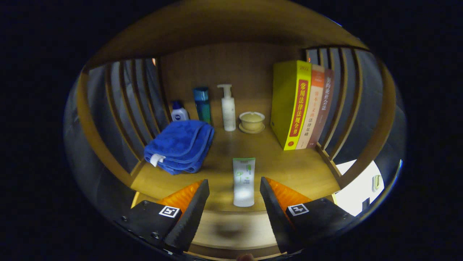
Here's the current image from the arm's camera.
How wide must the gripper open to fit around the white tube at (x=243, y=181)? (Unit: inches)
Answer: 1.6in
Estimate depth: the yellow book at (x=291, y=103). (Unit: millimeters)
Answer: 252mm
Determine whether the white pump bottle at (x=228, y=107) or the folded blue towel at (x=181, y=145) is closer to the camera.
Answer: the folded blue towel
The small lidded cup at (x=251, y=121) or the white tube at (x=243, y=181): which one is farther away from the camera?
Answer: the small lidded cup
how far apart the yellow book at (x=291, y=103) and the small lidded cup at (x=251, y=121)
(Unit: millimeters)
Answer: 158mm
